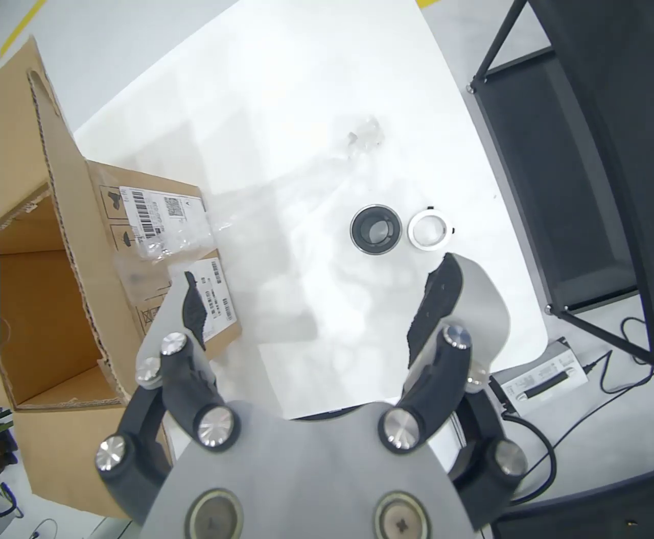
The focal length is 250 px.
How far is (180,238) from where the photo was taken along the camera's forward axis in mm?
301

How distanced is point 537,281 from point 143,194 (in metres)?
1.07

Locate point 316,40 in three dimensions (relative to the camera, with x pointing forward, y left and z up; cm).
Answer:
(30.3, 0.0, 28.8)

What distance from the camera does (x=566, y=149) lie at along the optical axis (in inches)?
26.34

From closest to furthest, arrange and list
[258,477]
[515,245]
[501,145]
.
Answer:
1. [258,477]
2. [515,245]
3. [501,145]

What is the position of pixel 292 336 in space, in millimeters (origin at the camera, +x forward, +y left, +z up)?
(360, 37, -112)

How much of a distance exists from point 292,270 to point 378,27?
33.4cm

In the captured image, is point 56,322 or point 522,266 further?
point 56,322

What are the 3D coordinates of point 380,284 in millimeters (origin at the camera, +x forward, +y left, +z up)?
(321, -84, -32)

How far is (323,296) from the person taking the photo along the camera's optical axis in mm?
342

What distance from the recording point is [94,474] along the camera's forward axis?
0.771 ft

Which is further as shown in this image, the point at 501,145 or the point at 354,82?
the point at 501,145

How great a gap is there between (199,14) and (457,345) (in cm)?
157.9

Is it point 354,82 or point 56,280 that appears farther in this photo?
point 56,280

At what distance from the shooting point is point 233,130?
34.5 cm

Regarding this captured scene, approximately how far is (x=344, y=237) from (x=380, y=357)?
17.1cm

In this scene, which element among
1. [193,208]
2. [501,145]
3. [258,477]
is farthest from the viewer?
[501,145]

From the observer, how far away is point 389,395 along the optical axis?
333 millimetres

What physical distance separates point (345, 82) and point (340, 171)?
0.11 m

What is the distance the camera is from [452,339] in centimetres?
7.3

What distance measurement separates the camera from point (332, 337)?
345 mm

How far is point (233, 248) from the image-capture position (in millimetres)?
368

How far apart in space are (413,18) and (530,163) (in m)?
0.70
